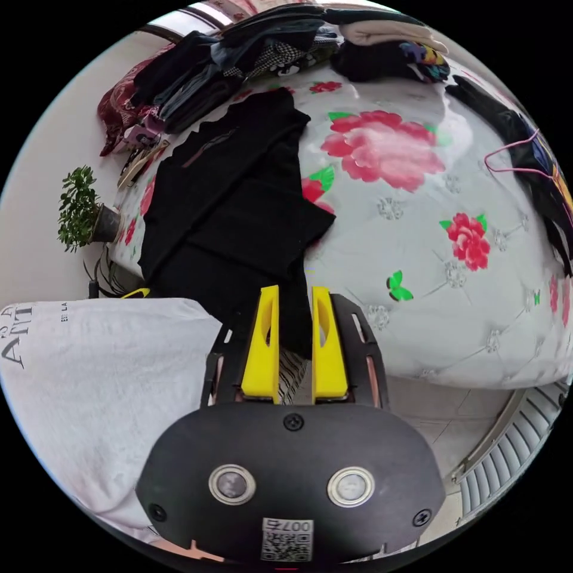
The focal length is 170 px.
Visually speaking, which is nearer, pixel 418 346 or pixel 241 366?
pixel 241 366

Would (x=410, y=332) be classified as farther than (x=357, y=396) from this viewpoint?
Yes

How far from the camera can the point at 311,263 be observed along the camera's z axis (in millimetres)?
207

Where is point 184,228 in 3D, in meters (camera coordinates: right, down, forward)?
(-0.214, -0.133, 0.295)

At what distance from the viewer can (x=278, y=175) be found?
0.736ft

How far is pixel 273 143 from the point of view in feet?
0.716

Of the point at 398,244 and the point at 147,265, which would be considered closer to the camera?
the point at 398,244

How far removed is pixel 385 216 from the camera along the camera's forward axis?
6.86 inches

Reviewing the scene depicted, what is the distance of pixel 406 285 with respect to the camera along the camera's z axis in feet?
0.533

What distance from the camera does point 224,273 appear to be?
0.247 meters

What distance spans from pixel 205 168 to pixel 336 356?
434 mm

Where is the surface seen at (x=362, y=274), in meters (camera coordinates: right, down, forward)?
(0.086, -0.021, 0.183)

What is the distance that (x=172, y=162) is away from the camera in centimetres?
36.0

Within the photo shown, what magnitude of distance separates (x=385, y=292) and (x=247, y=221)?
212 millimetres

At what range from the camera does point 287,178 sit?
218 millimetres

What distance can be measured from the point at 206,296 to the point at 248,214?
14.8cm

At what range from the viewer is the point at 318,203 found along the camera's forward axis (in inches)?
8.18

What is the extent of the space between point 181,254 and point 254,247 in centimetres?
18.5

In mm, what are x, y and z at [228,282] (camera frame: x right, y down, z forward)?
(-89, -16, 242)

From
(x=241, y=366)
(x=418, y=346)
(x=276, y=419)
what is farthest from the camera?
(x=418, y=346)

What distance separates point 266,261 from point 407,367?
0.226 m

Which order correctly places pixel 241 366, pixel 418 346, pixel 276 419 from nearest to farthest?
pixel 276 419, pixel 241 366, pixel 418 346

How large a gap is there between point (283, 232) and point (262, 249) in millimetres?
36
